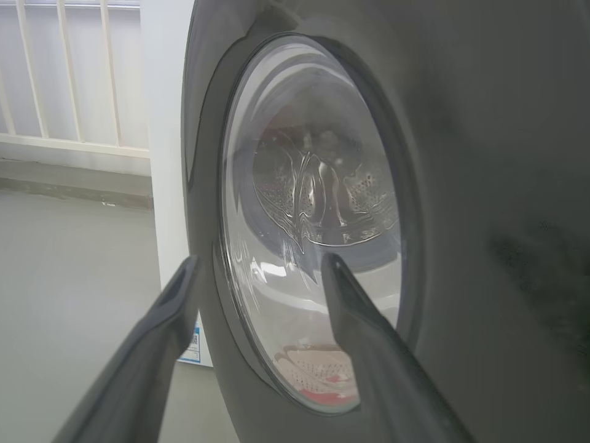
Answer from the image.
Q: Compare the spot at x=39, y=271 with the spot at x=34, y=324: which one is closer to the camera?
A: The spot at x=34, y=324.
Q: How far from the camera would you say the spot at x=51, y=381 is, in inches?
A: 22.4 in.
Q: Which is the far one, the spot at x=209, y=426 or the spot at x=102, y=171?
A: The spot at x=102, y=171.
Q: Work out how far the spot at x=77, y=337 is from the camera's viewpoint. I need it in inches.
A: 27.0 in.
Q: In three-dimensional space, how far apart are the spot at x=53, y=100 and the spot at x=209, y=426, in inches?
A: 58.1 in.
Q: What's the z-distance of the spot at x=53, y=100 from the camera, in inches?
A: 48.3 in.
